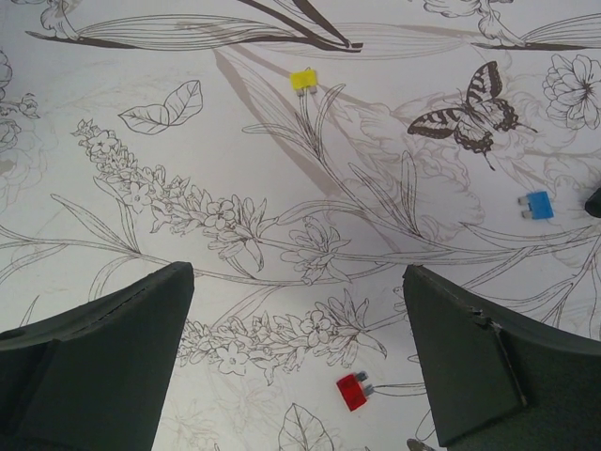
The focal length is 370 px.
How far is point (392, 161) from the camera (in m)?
0.26
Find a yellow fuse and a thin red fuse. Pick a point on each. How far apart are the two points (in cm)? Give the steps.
Yellow fuse: at (305, 79), depth ≈ 28.1 cm
Thin red fuse: at (355, 395), depth ≈ 22.5 cm
Gap across the image ≈ 21.8 cm
Depth gap = 28.1 − 22.5 = 5.6 cm
Distance = √(gap across the image² + depth gap²) = √(21.8² + 5.6²) = 22.5 cm
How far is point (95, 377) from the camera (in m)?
0.08
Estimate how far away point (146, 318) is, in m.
0.10
